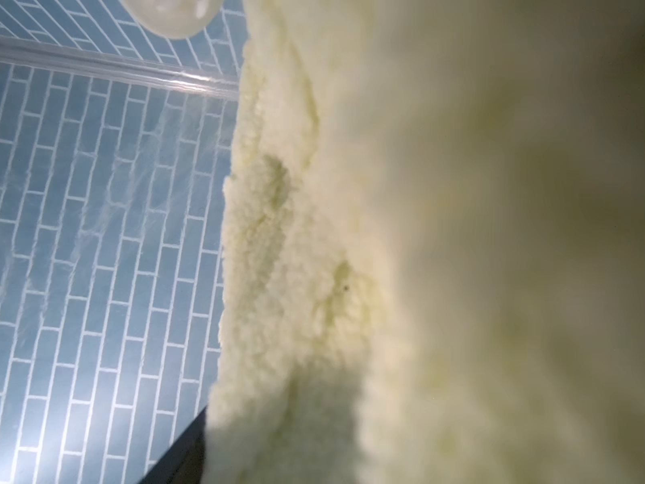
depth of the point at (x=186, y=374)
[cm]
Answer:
54.1 cm
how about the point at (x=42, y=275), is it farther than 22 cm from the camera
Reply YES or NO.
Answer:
YES
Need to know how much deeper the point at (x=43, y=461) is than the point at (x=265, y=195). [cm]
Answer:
42.5 cm
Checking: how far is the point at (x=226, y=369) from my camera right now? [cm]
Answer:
6.7 cm
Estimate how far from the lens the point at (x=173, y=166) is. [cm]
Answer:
57.8 cm
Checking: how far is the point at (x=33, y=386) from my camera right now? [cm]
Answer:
50.5 cm
